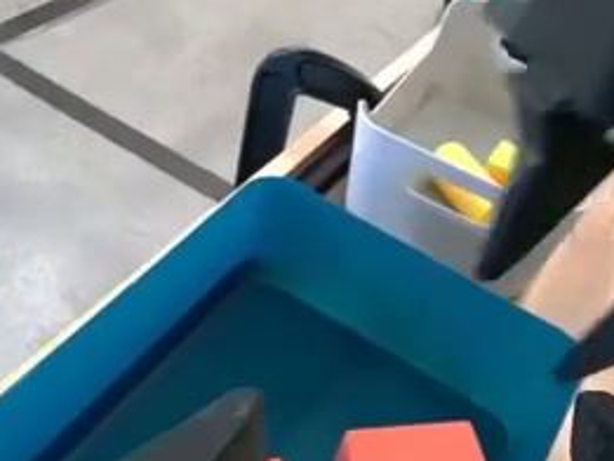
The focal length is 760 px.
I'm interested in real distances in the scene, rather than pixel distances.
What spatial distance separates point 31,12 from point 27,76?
0.296m

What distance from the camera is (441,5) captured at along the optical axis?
254.8 centimetres

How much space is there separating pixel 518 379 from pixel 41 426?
0.720ft

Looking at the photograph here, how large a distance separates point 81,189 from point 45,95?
342mm

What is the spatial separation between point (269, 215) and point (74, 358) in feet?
0.428

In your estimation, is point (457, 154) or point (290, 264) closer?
point (290, 264)

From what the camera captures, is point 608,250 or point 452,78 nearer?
point 608,250

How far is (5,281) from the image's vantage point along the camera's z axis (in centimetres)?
144.5

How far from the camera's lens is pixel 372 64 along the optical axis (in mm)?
2205

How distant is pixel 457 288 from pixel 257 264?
0.375ft

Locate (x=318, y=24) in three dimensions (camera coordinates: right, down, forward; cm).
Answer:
(4.0, -60.5, 232.3)

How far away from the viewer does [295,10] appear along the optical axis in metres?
2.362

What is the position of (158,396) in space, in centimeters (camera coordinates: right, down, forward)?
(-6.9, 7.9, 36.0)

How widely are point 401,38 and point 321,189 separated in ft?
6.466

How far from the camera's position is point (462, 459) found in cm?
32.8

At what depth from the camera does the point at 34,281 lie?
1454 millimetres

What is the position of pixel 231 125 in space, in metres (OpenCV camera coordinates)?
(-0.178, -0.250, 1.901)

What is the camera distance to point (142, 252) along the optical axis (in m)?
1.547

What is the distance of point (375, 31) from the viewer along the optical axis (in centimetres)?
234.4

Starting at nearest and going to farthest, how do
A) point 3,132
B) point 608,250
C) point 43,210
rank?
point 608,250 < point 43,210 < point 3,132

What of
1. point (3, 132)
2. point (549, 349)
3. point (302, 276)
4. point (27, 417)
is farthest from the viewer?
point (3, 132)

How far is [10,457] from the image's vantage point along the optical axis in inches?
11.74

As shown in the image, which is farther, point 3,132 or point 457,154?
point 3,132
